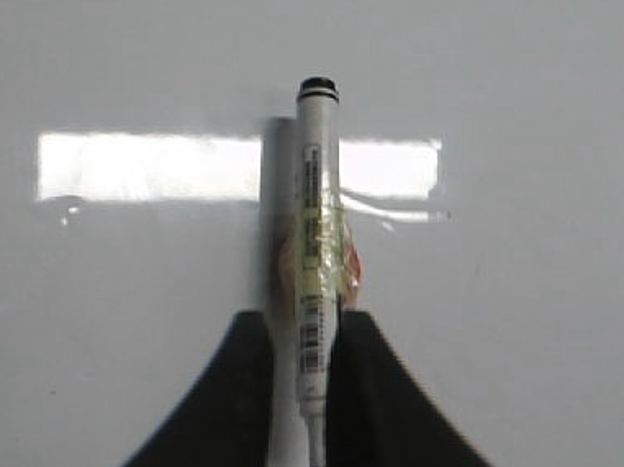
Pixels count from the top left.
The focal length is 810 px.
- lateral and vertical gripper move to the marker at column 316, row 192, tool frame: right: 1 centimetre / down: 3 centimetres
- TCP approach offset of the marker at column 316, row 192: 14 centimetres
